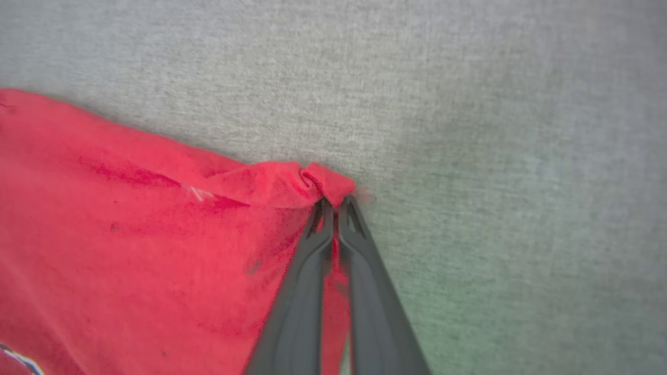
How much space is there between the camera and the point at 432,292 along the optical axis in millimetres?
96

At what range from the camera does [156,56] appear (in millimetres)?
119

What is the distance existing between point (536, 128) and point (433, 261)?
0.203 ft

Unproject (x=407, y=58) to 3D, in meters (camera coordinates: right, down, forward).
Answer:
(0.030, -0.050, 0.100)

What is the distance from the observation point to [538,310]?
3.55 inches

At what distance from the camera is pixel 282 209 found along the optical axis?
99 mm

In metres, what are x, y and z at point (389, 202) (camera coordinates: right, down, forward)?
(0.022, 0.007, 0.098)

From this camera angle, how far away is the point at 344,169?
101mm

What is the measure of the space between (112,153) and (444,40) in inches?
5.92

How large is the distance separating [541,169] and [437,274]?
2.13 inches

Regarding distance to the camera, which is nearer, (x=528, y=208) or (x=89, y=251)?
(x=528, y=208)

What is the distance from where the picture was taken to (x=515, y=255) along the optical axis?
92 mm

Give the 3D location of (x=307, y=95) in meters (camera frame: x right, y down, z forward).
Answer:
(-0.010, -0.037, 0.105)

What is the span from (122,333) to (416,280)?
13.5 cm

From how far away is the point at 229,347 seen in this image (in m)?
0.105

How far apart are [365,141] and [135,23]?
13.0 cm

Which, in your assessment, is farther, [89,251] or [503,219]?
[89,251]

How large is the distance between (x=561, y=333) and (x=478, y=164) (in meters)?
0.069

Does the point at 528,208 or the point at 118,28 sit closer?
the point at 528,208

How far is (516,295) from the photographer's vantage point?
0.091 metres

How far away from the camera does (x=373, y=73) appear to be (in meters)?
0.101
